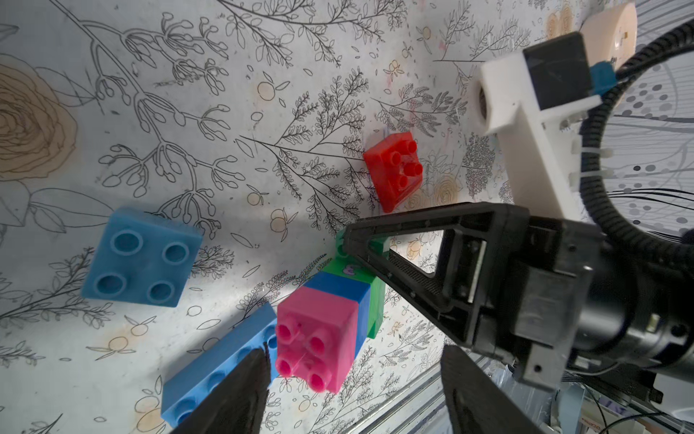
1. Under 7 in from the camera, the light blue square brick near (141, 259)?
yes
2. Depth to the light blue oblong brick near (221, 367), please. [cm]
12.5 cm
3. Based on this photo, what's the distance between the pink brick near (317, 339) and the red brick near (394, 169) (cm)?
11.2 cm
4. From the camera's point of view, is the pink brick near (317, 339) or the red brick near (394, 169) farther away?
the red brick
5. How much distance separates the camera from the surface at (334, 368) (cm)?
10.0 cm
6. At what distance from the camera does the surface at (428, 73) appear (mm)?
194 mm
